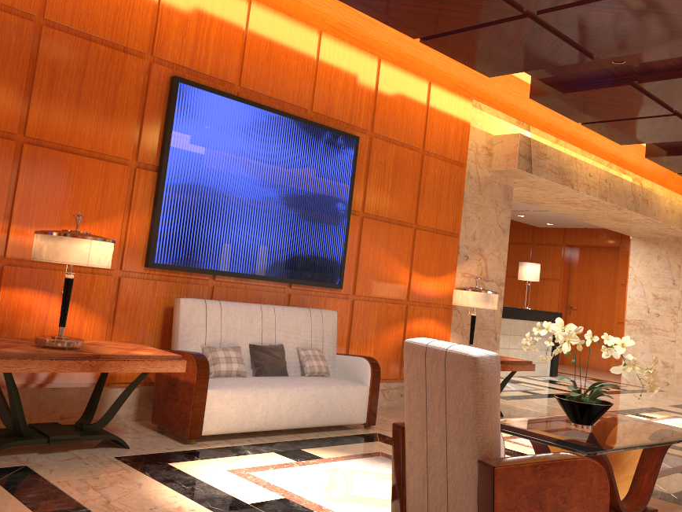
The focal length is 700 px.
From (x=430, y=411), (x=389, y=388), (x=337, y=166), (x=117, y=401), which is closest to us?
(x=430, y=411)

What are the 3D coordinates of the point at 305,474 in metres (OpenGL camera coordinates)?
(-0.22, -1.32, -4.28)

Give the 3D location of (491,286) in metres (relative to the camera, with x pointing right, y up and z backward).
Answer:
(1.81, -0.37, -8.37)

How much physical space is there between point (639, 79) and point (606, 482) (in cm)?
462

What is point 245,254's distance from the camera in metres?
5.73

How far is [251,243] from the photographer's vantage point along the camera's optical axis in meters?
5.76

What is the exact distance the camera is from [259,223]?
19.1ft

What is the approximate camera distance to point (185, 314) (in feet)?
16.8

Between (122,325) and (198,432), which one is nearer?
(198,432)

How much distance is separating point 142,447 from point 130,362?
0.66 metres

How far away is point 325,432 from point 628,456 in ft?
7.53

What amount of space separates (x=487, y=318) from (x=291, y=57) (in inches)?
159

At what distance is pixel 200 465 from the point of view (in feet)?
13.8

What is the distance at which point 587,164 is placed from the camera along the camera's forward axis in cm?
919

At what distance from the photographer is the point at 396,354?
7.15 meters

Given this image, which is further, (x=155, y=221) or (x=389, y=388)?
(x=389, y=388)

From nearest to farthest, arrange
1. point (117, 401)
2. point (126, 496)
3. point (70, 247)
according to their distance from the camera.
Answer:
point (126, 496) → point (70, 247) → point (117, 401)

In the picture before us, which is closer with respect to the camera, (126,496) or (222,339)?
(126,496)

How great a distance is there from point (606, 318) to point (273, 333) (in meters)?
11.4

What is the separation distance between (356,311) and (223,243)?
1703mm

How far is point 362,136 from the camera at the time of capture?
668 cm

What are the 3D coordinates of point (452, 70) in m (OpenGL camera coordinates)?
(1.25, 2.07, -7.66)

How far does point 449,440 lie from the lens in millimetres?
2747
